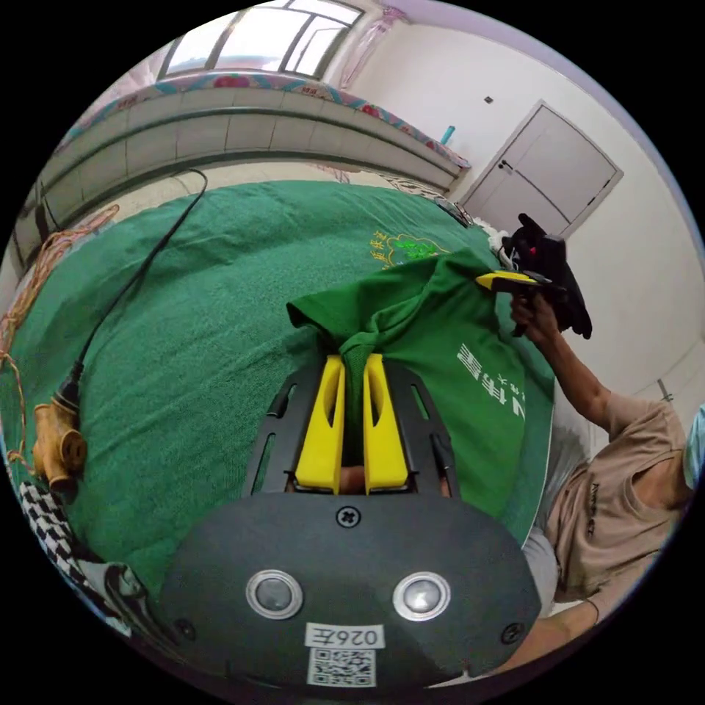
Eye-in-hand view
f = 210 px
Along the optical axis, what's the offset from the spot at x=223, y=428 to the spot at x=194, y=266 in centimeters? A rough figure will do. Digits only.
6
Identify the one closer to the camera: the spot at x=457, y=198 or the spot at x=308, y=220.
spot at x=308, y=220
Range to the spot at x=413, y=238 in centimeters? A rough figure will do. Digits only.
48
Distance from camera to the spot at x=217, y=207: does it exceed 14 cm? True or false?
true
Looking at this photo, what's the depth of the spot at x=540, y=321 in centimeters? A rough figure will do. Digits only.
28
